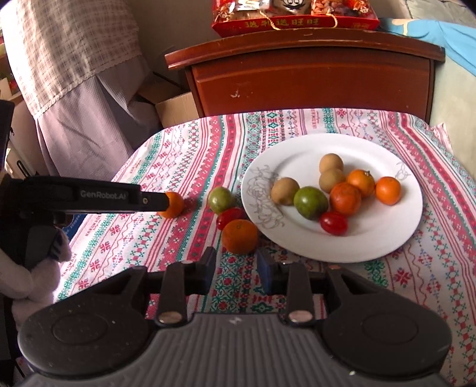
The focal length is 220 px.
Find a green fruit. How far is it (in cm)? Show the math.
Position in the image: (311, 203)
Opposite edges: (299, 189), (321, 214)
Size in pixels = sqrt((321 - 299)**2 + (214 - 189)**2) = 33 px
Real size ~ 3.0 cm
Depth = focal length * real size / size in pixels = 220 * 3.0 / 33 = 20.0 cm
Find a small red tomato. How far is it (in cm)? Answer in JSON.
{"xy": [333, 222], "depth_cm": 17.8}
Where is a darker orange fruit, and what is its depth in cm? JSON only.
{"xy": [344, 198], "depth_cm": 18.4}
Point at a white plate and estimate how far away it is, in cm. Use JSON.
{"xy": [379, 229], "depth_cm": 17.2}
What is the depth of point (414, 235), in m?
0.161
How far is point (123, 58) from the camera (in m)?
0.417
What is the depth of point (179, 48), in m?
0.620
